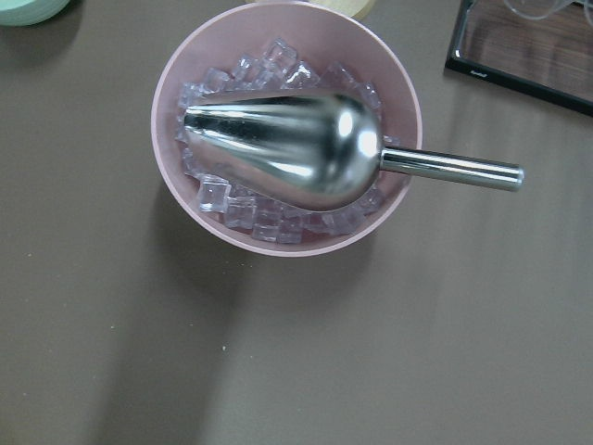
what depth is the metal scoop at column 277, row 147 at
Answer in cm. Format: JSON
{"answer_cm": 30.3}
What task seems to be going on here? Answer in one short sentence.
It looks like ice is about to be scooped, or has just been scooped.
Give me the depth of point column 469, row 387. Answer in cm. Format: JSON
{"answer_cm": 38.5}
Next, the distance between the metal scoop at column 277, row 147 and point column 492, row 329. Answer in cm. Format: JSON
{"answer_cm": 26.4}
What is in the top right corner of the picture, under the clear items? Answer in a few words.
A dark-edged, wood-patterned tray or board
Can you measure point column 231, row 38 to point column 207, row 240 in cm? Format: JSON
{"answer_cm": 17.2}
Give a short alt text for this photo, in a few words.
Metal scoop on clear cubes in a pink bowl
